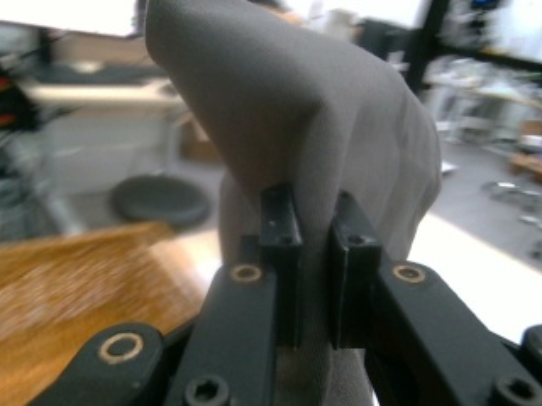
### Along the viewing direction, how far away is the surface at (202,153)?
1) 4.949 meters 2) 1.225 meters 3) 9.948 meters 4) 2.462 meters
4

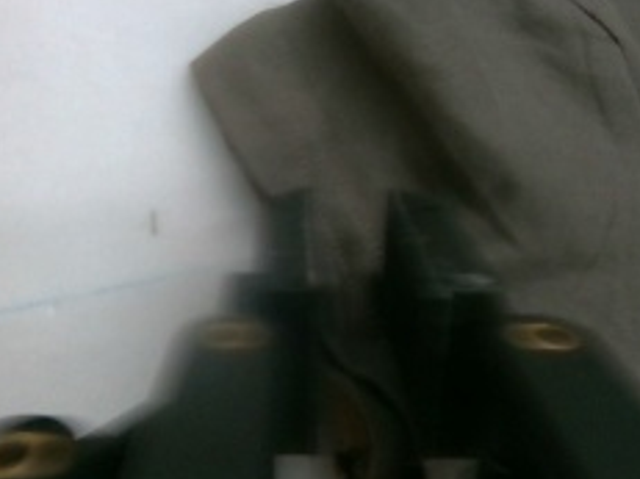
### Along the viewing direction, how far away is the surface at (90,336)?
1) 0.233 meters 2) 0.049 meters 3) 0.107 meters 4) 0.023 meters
3

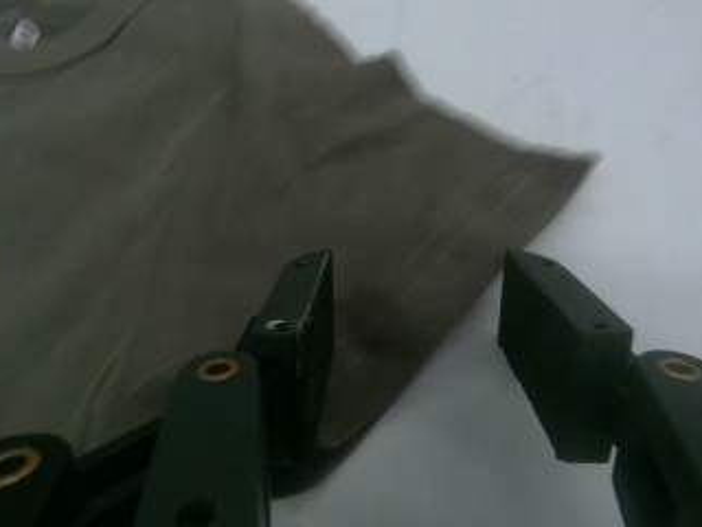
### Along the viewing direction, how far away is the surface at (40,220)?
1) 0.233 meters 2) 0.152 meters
2

